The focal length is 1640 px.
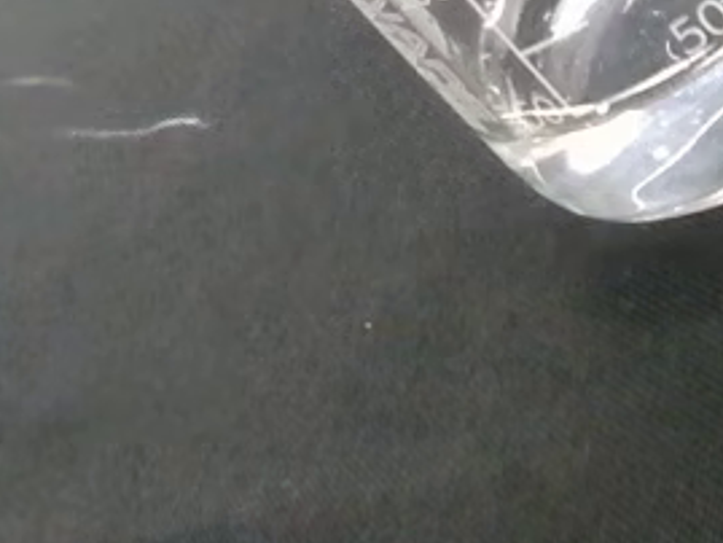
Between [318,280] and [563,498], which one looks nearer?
[563,498]

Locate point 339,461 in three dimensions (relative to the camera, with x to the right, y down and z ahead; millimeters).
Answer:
(-2, 22, 186)

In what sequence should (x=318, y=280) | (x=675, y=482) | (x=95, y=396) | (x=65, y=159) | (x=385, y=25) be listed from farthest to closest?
1. (x=65, y=159)
2. (x=95, y=396)
3. (x=318, y=280)
4. (x=385, y=25)
5. (x=675, y=482)

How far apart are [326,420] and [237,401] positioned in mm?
22

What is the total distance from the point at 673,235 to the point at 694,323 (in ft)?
0.05

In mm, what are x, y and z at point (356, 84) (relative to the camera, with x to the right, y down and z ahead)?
(-1, -28, 250)

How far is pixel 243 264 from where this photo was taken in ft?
0.78

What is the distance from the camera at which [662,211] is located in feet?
0.55

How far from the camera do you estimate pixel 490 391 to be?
0.17 m

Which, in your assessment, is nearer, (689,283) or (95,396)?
(689,283)

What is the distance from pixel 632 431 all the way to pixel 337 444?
0.150 feet

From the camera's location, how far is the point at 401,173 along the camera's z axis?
8.69 inches

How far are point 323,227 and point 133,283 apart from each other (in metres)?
0.05

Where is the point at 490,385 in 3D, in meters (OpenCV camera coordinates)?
(0.014, 0.012, 0.174)

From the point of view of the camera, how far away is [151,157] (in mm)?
291

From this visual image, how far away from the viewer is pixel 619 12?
0.497 feet

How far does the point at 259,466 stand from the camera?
0.648ft

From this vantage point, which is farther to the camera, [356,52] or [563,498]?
[356,52]

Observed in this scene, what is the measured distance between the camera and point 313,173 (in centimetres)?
24.1

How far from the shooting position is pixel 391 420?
184 millimetres

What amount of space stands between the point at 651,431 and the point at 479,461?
22 mm

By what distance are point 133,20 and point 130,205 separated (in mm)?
79

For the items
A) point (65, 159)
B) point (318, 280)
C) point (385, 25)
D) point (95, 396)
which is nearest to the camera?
point (385, 25)
